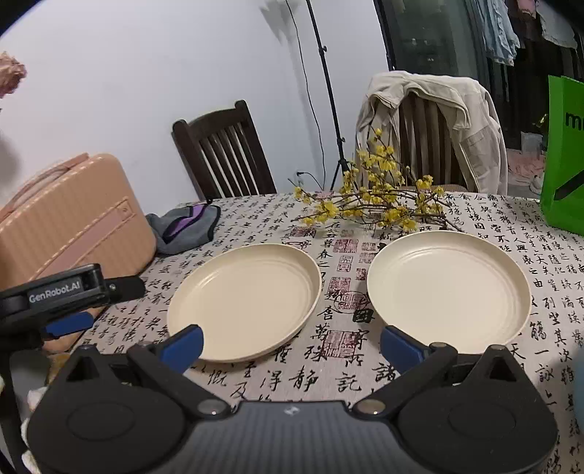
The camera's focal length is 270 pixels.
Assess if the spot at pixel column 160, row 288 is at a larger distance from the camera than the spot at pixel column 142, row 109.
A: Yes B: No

B: No

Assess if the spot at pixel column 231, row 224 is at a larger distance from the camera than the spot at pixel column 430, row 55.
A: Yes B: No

B: No

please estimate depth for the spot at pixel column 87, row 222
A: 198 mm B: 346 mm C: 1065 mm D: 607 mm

B: 346 mm

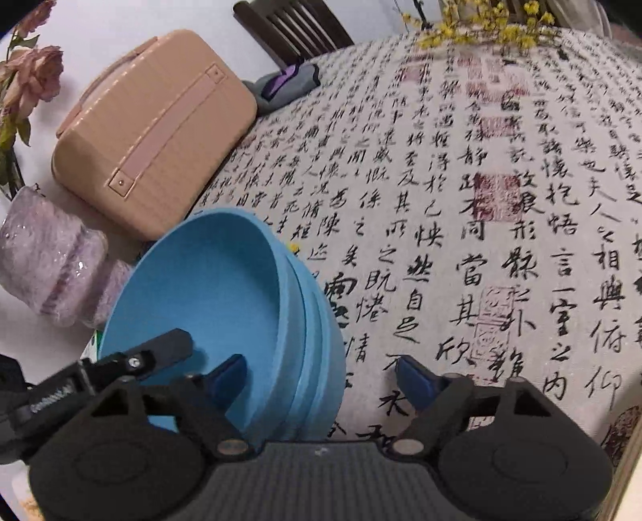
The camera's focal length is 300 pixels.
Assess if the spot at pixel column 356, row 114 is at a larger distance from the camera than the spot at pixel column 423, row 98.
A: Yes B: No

A: Yes

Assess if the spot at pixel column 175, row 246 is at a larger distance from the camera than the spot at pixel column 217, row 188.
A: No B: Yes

A: No

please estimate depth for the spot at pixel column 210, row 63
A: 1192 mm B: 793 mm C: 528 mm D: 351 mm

D: 351 mm

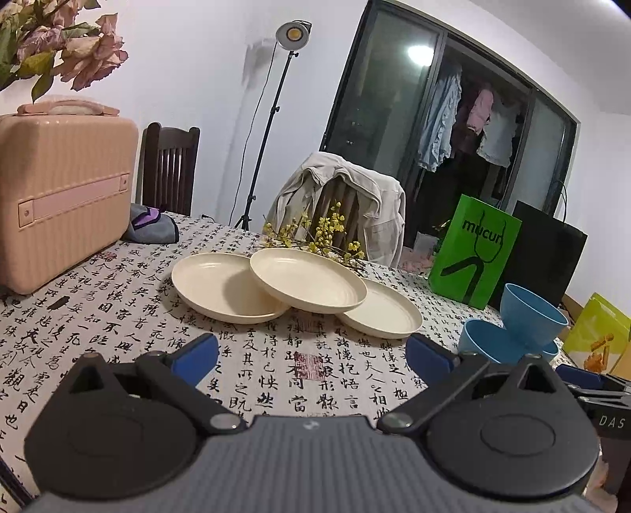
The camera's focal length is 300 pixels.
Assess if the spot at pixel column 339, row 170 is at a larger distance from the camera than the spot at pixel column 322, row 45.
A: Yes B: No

B: No

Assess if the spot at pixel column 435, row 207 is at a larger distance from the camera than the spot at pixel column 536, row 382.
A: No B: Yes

B: Yes

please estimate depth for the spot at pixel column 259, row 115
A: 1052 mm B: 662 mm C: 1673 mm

C: 1673 mm

